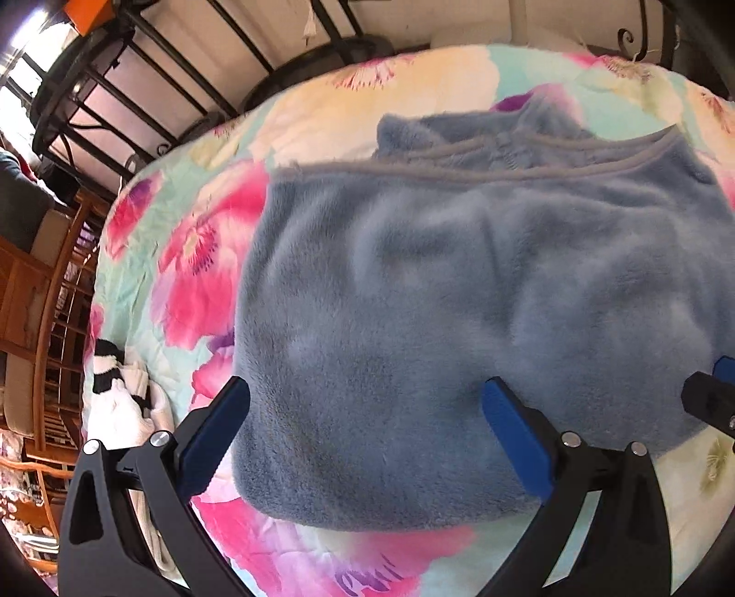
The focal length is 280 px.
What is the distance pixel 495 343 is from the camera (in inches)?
4.51

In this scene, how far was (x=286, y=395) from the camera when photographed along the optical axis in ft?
0.430

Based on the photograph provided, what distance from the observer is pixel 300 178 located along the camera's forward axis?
0.143 m

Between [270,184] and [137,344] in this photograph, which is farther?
[137,344]

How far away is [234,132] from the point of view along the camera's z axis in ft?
0.945

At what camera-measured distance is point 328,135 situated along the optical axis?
220 millimetres

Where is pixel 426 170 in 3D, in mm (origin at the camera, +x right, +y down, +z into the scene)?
(33, -72, 141)

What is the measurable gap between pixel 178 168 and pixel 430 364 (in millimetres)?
424

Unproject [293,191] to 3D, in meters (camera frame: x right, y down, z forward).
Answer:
(-0.040, -0.061, 0.144)

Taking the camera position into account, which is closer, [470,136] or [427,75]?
[470,136]

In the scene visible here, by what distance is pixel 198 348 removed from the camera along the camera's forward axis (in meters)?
0.204

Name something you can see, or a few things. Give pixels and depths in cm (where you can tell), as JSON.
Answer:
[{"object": "blue fleece garment", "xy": [459, 299], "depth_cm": 12.2}, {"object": "striped white cloth", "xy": [121, 381]}, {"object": "floral bedspread", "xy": [193, 257], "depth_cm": 23.3}]

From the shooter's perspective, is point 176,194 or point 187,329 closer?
point 187,329

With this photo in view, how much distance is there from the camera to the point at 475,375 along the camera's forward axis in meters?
0.113

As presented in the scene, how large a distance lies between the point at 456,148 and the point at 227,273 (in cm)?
19.8

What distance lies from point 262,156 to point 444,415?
27.0cm

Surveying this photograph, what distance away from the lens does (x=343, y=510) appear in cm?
10.7

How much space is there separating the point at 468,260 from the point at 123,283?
1.382 ft
